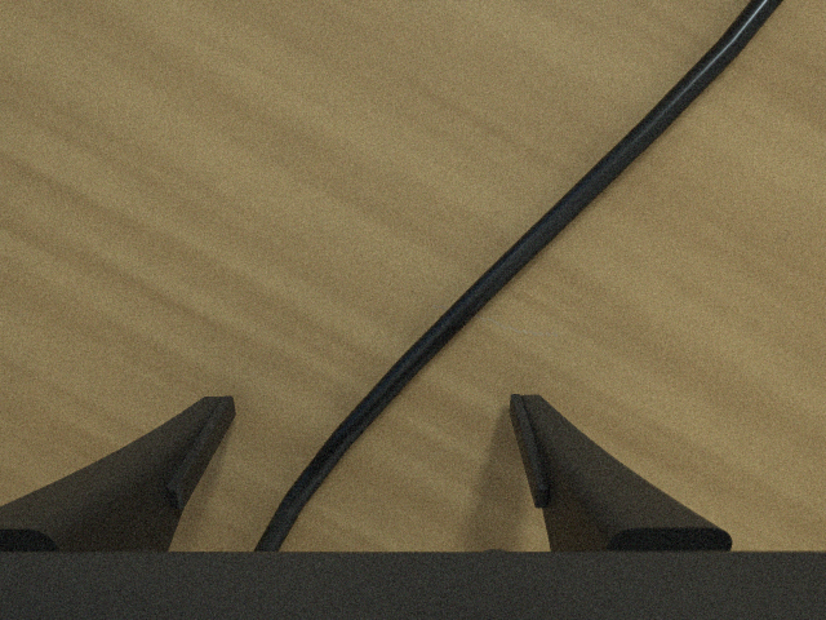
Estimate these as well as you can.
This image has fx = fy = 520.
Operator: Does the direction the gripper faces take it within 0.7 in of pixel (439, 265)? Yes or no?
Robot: No.
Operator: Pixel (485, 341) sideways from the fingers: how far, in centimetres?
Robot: 2.3 cm to the right.
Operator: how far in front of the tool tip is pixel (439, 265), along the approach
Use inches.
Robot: Approximately 0.4 in.
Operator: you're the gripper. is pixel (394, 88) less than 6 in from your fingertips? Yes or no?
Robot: Yes.
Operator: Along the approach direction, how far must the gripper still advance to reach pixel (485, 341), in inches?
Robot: Approximately 0.2 in.
